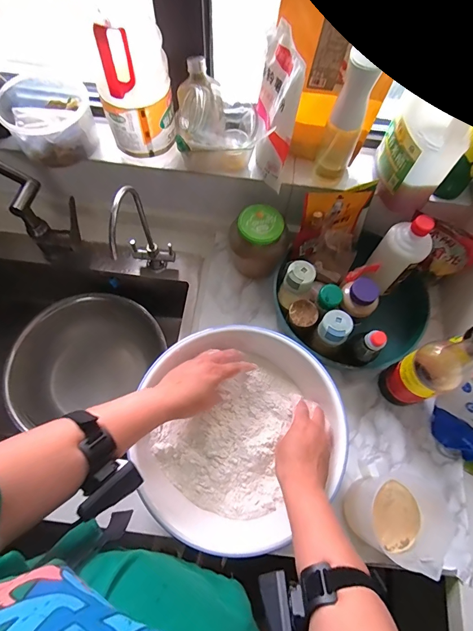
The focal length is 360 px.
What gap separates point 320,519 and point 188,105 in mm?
618

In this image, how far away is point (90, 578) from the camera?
33.0 cm

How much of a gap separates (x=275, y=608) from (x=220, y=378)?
27.1 centimetres

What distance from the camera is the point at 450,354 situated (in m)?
0.523

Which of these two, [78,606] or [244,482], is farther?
[244,482]

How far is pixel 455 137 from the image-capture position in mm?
501

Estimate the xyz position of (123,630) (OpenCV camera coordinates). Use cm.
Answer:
(-7.0, 19.6, 22.4)

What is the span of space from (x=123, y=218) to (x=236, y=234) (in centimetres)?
31.3

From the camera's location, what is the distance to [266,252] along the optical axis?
0.709 meters

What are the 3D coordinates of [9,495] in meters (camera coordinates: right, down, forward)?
(-0.198, 0.157, 0.314)

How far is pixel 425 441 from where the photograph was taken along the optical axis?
0.645 m

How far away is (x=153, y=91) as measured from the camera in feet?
1.825

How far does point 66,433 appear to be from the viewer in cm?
37.4

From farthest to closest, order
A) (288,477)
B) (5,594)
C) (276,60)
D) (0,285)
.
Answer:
(0,285) → (276,60) → (288,477) → (5,594)

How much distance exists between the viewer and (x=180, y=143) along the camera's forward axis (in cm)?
59.4

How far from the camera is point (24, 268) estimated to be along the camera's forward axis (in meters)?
0.980

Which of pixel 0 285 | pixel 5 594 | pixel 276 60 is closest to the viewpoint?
pixel 5 594

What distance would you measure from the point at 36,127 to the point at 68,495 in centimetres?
56.0

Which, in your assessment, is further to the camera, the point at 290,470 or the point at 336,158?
the point at 336,158

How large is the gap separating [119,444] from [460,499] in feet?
1.893

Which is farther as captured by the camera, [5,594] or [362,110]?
[362,110]

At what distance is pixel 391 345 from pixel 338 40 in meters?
0.517

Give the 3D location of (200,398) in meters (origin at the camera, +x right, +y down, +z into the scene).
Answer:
(-0.051, 0.118, 0.510)
